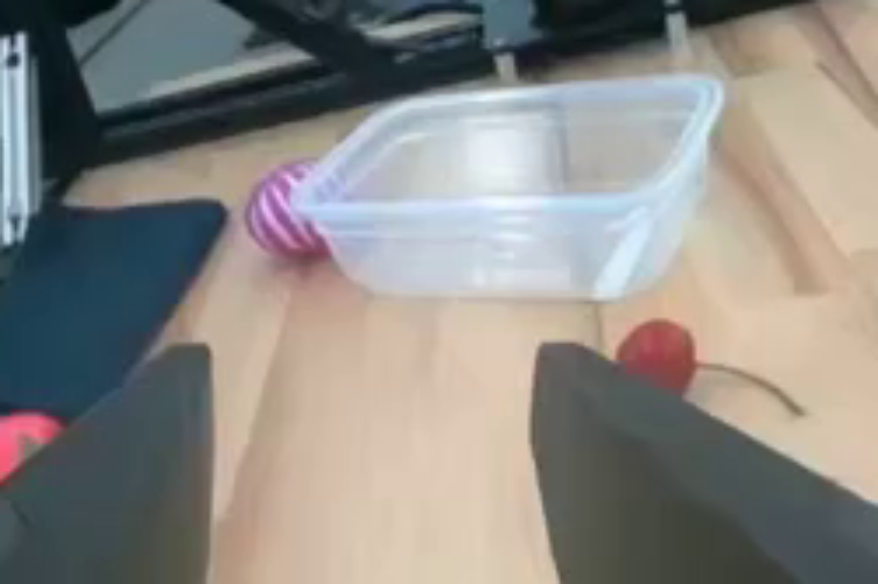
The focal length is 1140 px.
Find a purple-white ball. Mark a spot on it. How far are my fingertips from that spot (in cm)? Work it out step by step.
Where the fingertips would meet: pixel (391, 379), depth ≈ 10.9 cm
Purple-white ball: pixel (278, 243), depth ≈ 55.8 cm
Ahead = object depth - fingertip depth = 55.8 - 10.9 = 44.9 cm
Right of the fingertips ≈ -1.2 cm
Down from the fingertips ≈ 0.9 cm
Total distance = √(ahead² + right² + down²) = √(44.9² + (-1.2)² + 0.9²) = 44.9 cm
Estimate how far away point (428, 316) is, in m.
0.485
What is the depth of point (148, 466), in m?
0.078
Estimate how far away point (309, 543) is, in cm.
37.5
